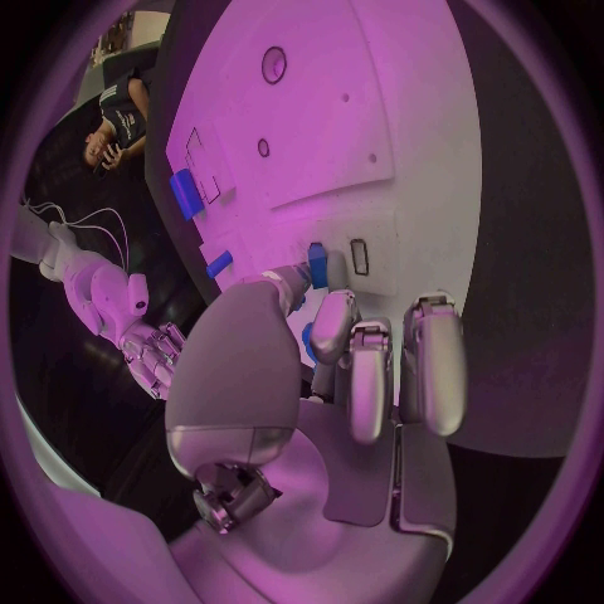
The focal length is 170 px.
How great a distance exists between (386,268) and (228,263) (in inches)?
8.00

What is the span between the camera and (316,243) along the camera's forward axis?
0.135m

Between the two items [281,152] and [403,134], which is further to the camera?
[281,152]

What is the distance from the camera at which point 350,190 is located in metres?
0.103

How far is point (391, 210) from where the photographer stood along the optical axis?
0.304 feet

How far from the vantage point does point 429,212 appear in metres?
0.080

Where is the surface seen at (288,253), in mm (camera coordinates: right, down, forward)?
(-16, -38, 164)

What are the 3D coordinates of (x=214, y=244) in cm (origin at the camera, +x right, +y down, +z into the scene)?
(-14.4, -7.4, 24.5)

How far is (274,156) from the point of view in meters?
0.110

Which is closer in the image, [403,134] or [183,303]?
[403,134]

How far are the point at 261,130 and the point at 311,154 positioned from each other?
47 mm

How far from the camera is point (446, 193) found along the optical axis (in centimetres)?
6.8

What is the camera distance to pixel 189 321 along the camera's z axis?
1.125 m

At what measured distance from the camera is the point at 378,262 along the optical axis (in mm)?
114

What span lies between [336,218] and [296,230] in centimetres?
4.1

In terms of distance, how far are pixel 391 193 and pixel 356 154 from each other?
2.8 cm

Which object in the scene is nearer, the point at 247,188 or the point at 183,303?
the point at 247,188
